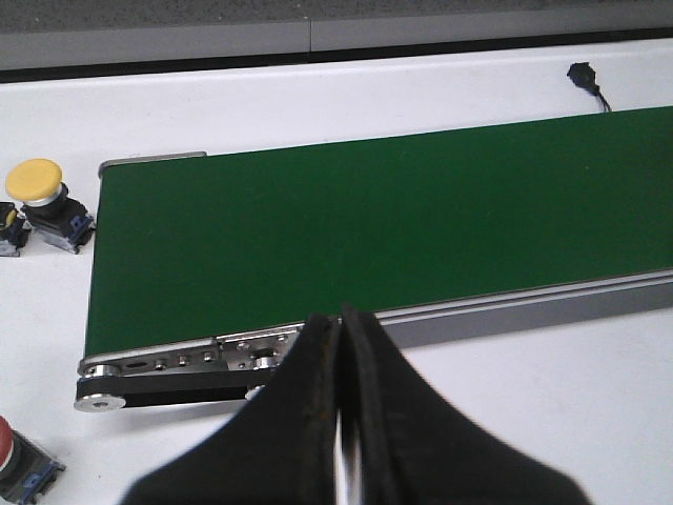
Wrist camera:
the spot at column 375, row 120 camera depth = 522 mm
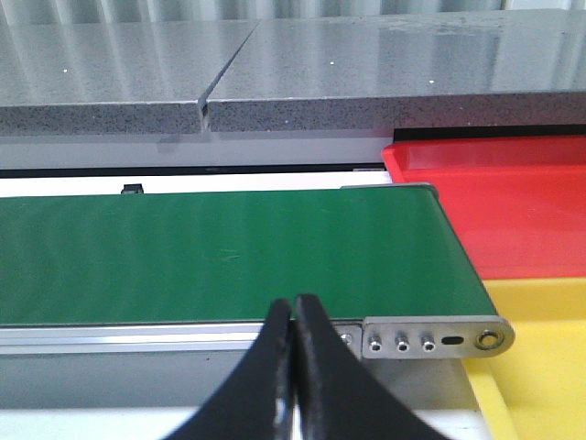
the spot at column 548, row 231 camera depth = 431 mm
